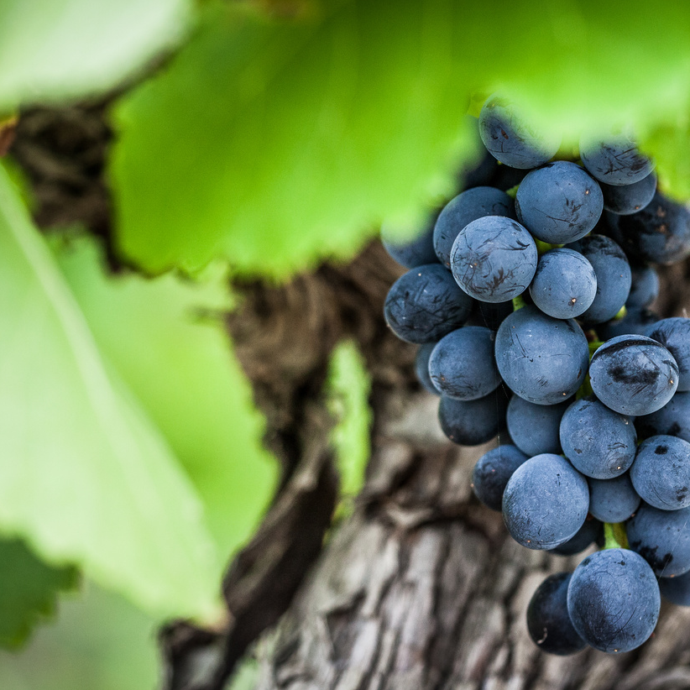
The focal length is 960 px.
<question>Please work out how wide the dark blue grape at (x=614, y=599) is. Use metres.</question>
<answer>0.015 metres</answer>
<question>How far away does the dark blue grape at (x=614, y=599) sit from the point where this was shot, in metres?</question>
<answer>0.152 metres</answer>
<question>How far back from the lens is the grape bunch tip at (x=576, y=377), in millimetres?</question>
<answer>157 millimetres</answer>
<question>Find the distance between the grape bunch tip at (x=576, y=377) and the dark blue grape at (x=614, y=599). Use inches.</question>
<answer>1.4 inches</answer>
